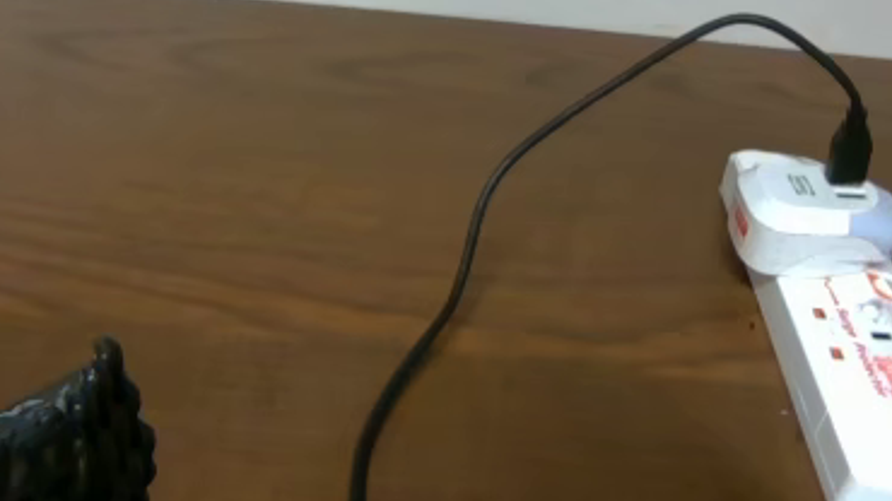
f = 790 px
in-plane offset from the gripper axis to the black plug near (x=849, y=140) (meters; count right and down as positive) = (0.14, 0.07)
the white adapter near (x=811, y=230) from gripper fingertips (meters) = 0.27
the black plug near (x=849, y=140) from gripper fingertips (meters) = 0.29
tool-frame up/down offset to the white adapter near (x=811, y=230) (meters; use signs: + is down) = 0.10
